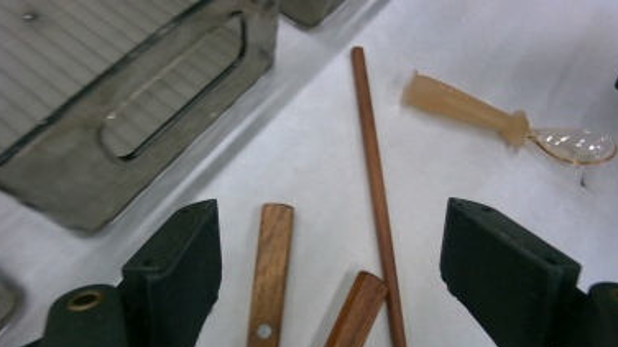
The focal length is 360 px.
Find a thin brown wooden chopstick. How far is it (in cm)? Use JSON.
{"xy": [372, 155], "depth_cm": 20.4}
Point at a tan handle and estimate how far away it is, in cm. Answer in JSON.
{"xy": [431, 94], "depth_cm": 21.4}
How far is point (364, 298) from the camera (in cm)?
16.5
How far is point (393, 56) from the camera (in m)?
0.240
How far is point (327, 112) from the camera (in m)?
0.216
